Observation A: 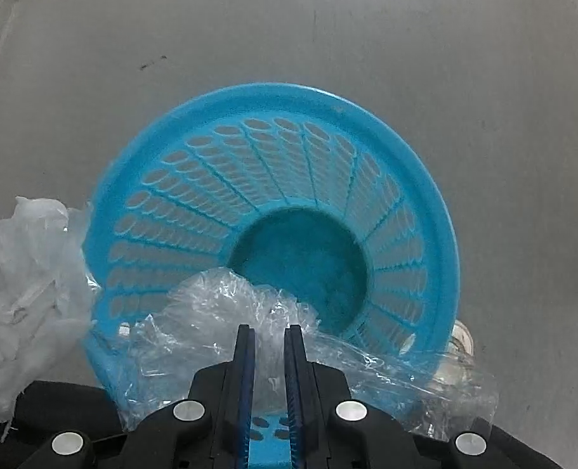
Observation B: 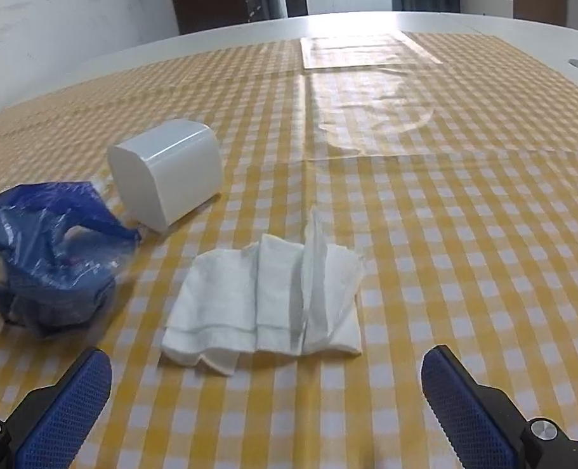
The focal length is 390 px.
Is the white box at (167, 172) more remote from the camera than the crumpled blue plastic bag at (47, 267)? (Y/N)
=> Y
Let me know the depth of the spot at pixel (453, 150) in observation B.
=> 11.9 inches from the camera.
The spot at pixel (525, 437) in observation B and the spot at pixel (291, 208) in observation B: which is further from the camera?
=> Farther: the spot at pixel (291, 208) in observation B
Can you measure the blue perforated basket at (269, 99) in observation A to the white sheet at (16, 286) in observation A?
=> Best guess: 8.1 inches.
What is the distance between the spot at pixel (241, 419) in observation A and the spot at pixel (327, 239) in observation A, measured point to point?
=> Somewhere around 16.6 inches.
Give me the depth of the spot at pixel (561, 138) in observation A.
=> That's 17.9 inches.
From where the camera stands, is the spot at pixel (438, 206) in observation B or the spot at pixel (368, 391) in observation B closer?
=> Pretty sure it's the spot at pixel (368, 391) in observation B.
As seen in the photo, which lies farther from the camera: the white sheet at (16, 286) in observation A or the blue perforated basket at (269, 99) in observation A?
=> My answer is the blue perforated basket.
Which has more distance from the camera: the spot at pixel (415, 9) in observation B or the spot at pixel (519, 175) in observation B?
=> Probably the spot at pixel (415, 9) in observation B.
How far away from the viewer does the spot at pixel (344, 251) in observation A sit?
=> Looks like 19.3 inches.
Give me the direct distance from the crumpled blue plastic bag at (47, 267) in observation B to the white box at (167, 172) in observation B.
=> 3.9 inches
